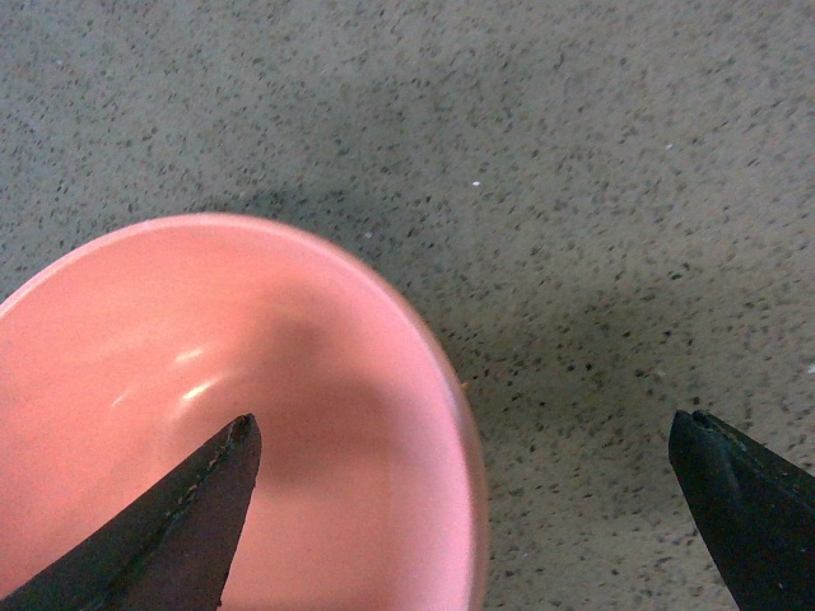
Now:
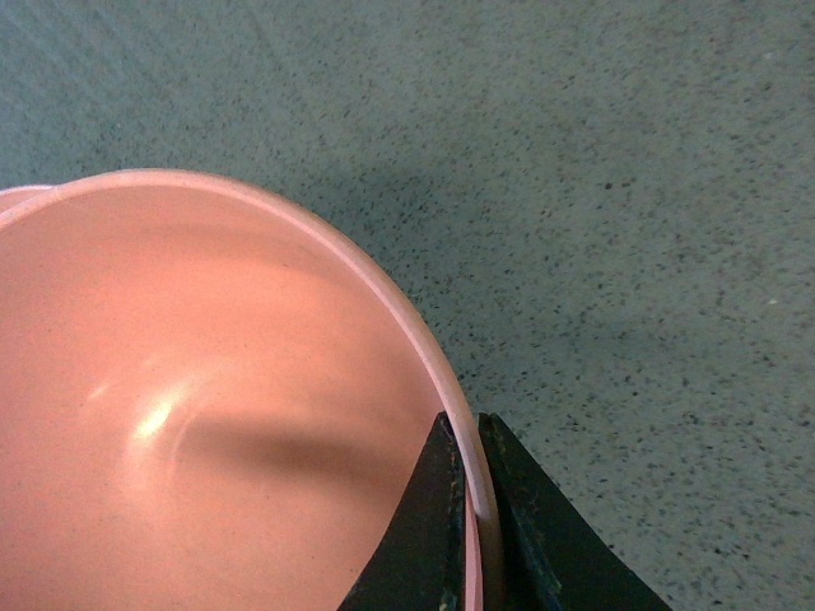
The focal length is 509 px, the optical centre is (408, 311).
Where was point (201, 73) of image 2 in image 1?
out of view
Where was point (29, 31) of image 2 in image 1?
out of view
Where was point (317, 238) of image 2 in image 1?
moved
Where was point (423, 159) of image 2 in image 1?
out of view
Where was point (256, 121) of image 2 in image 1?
out of view
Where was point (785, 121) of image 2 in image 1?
[301, 38]
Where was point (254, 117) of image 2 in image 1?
out of view
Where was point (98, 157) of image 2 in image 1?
out of view
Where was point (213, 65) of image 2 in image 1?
out of view
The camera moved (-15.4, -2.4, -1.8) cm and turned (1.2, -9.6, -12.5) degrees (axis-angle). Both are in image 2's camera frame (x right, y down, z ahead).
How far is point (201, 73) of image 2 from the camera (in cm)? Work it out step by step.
Match in image 1: out of view, so can't triangulate
Depth by eye ≈ 34.1 cm
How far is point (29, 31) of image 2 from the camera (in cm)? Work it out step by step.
Match in image 1: out of view, so can't triangulate
Depth by eye ≈ 41.2 cm
